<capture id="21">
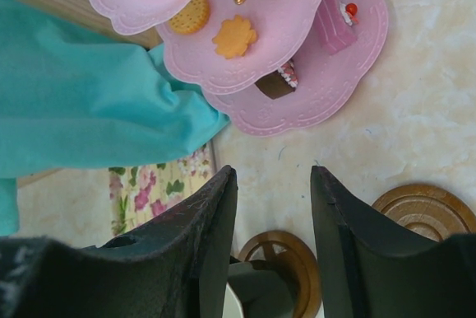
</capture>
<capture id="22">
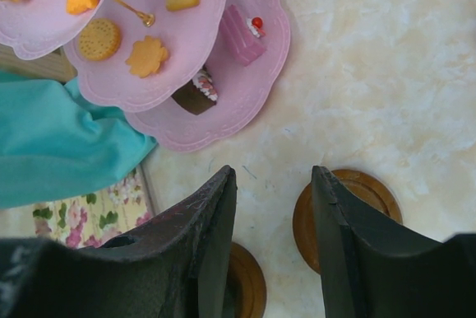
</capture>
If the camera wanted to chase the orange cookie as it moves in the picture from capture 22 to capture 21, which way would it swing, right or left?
right

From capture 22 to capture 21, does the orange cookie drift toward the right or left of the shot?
right

